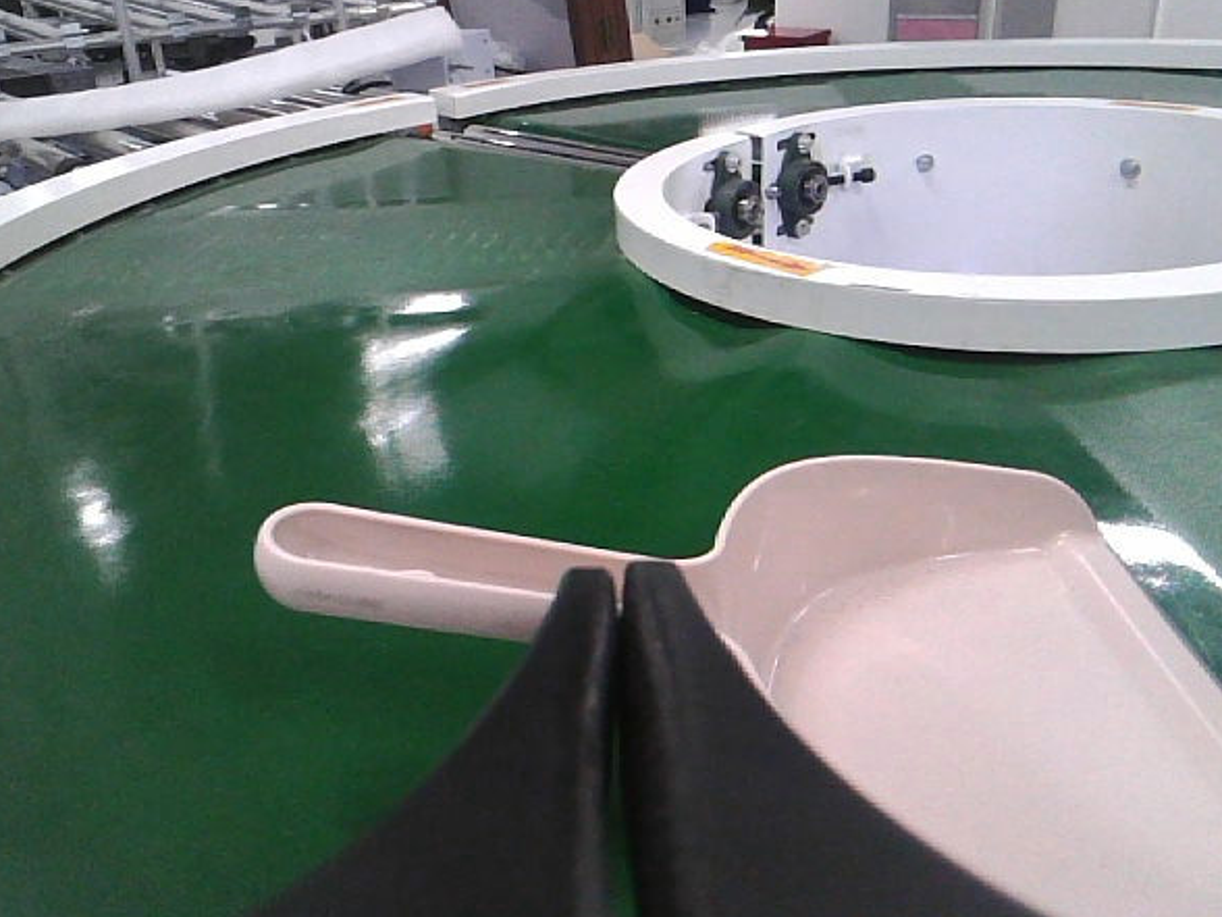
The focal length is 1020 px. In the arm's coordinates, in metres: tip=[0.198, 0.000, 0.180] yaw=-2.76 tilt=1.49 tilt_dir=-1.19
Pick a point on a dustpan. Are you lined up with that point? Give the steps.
Dustpan: at (952, 649)
Going straight down, the gripper lands: below the image
Offset right in the image ≈ 0.106 m
Offset up in the image ≈ 0.174 m
Image right, in the arm's axes = (cos(yaw), sin(yaw)) = (cos(-2.76), sin(-2.76)) = (-0.928, -0.372)
Image up, in the arm's axes = (-sin(yaw), cos(yaw)) = (0.372, -0.928)
Move = offset right · image right + offset up · image up = 0.106 · (-0.928, -0.372) + 0.174 · (0.372, -0.928) = (-0.034, -0.201) m
Target = tip + move = (0.198, 0.000) + (-0.034, -0.201) = (0.164, -0.201) m
Length of the move = √((-0.034)² + (-0.201)²) = 0.204 m
Lined up (within 0.02 m)? 0.204 ≥ 0.02, so no
